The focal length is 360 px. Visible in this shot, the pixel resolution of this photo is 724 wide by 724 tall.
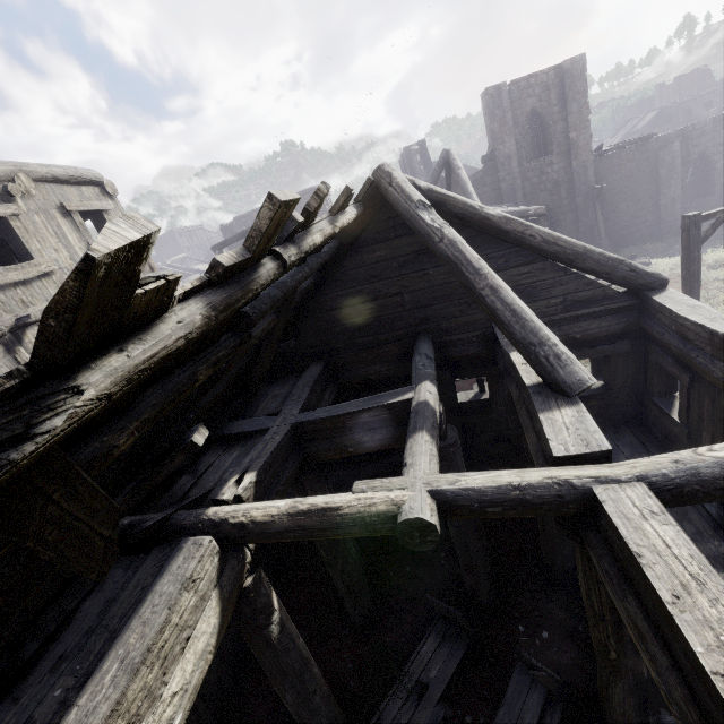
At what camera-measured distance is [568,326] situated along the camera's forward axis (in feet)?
22.9

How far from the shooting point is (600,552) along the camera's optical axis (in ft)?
9.97

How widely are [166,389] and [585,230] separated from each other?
30.1 meters

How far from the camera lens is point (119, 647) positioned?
2879 mm

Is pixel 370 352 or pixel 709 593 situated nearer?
pixel 709 593

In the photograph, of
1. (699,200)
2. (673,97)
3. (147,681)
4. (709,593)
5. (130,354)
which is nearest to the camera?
(130,354)

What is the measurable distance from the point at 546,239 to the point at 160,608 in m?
7.25

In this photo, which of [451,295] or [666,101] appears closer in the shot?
[451,295]

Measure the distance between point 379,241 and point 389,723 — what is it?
8.14 metres

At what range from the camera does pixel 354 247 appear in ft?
23.1

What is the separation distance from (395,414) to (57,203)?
30.7 feet

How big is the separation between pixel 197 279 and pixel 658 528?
3.62 m

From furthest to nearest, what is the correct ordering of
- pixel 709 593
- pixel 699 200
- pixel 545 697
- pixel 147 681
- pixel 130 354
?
pixel 699 200, pixel 545 697, pixel 147 681, pixel 709 593, pixel 130 354

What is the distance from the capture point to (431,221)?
5.52 metres

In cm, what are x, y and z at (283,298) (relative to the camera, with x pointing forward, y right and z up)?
(432, -94, 76)

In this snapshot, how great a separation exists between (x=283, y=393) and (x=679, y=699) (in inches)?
244

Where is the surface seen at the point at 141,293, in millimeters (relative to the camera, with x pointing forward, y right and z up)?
(1665, -1012, 315)

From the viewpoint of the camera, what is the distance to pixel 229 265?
236 centimetres

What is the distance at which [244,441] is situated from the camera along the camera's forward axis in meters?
5.92

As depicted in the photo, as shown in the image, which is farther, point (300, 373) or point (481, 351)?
point (300, 373)

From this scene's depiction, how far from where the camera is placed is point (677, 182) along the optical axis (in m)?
24.2

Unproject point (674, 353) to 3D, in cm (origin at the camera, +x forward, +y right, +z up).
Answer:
(586, 506, 14)

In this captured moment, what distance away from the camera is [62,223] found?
8.45 meters
